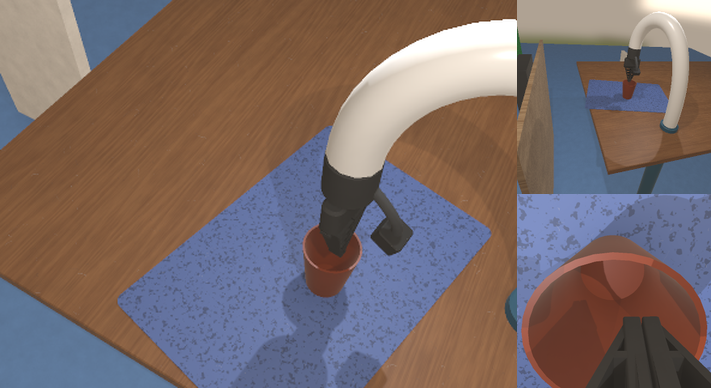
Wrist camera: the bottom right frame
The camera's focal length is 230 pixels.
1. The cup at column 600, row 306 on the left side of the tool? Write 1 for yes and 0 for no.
1
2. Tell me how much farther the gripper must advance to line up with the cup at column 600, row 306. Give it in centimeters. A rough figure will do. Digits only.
10
